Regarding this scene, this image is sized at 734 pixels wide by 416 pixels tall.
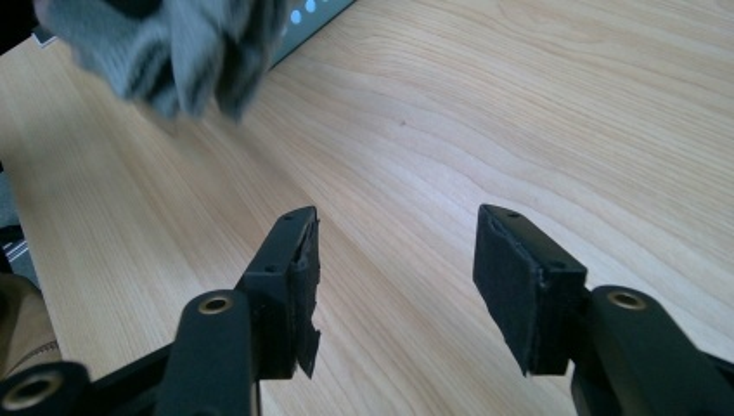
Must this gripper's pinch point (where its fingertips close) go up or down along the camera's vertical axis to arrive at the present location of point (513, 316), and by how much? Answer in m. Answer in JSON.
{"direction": "down", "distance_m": 0.017}

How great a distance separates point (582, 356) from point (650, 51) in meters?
0.229

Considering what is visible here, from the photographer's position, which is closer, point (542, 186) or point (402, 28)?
point (542, 186)

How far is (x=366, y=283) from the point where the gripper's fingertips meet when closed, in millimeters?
82

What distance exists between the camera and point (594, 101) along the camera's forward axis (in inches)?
8.28

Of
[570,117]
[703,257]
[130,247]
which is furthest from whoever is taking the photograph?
[130,247]

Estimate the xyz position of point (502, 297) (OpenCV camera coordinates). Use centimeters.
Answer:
(3.1, 2.0, 8.6)

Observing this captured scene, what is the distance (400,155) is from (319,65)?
11.1cm

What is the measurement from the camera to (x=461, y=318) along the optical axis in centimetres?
16.9

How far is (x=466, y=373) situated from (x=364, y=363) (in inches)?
1.74

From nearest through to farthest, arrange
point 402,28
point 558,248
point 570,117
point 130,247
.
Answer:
point 558,248 → point 570,117 → point 130,247 → point 402,28

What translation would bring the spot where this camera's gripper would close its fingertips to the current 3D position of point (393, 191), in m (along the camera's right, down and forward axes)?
(0.007, -0.016, 0.099)

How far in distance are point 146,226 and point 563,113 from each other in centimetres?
26.3

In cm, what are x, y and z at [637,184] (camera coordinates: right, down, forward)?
(13.2, -1.1, 18.1)

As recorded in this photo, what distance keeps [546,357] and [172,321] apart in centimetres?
19.3

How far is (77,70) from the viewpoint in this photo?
36.4 cm

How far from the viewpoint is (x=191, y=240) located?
0.746 feet

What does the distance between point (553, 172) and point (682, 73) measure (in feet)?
0.314

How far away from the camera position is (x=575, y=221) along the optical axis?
17.9 centimetres

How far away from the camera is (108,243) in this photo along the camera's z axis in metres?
0.242

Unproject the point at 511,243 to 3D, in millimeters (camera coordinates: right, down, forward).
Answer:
(31, 8, 81)

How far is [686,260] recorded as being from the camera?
0.160m

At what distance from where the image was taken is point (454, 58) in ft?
0.827

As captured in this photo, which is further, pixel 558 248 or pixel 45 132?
pixel 45 132

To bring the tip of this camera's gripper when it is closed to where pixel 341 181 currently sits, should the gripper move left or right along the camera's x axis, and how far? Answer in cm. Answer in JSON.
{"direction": "left", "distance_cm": 2.3}

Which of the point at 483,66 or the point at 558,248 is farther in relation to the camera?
the point at 483,66

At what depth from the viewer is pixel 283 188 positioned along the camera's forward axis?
0.756ft
